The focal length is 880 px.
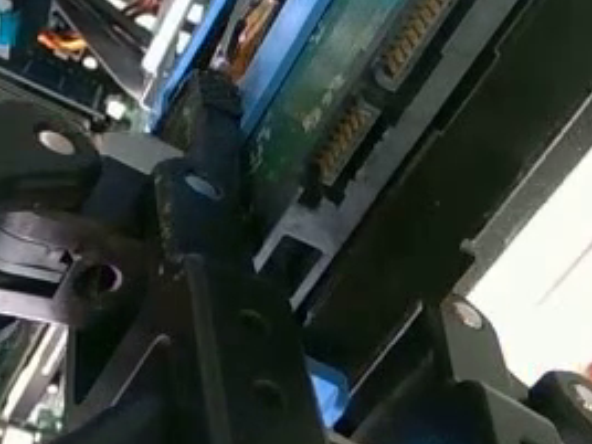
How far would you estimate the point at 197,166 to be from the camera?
12.3cm

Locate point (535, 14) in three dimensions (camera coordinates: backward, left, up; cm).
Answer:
(-11.1, -3.0, 2.6)

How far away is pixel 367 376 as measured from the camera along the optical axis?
126 mm

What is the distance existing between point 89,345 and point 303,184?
0.123 ft

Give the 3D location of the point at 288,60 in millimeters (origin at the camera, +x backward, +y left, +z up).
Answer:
(-144, 1, 26)

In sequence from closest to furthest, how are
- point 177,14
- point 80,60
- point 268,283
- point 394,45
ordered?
1. point 268,283
2. point 394,45
3. point 177,14
4. point 80,60

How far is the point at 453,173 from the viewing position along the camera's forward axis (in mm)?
120

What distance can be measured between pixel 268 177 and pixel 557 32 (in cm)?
4.6

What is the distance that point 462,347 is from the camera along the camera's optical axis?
11.6 centimetres

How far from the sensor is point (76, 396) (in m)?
0.104

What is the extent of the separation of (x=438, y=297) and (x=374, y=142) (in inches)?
0.94

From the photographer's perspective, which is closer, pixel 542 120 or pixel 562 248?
pixel 542 120

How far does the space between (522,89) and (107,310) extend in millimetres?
60

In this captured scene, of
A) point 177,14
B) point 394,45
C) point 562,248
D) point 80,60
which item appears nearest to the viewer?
point 394,45

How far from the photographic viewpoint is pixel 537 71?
0.114 m

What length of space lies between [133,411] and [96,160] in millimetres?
39

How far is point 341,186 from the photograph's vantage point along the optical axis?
0.123 metres

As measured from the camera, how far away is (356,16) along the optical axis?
128mm

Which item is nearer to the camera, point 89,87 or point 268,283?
point 268,283

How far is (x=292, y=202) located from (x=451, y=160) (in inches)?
0.88

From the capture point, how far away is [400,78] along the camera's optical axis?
0.118m

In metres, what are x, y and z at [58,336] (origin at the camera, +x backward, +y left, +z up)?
(-0.353, 0.097, -0.047)
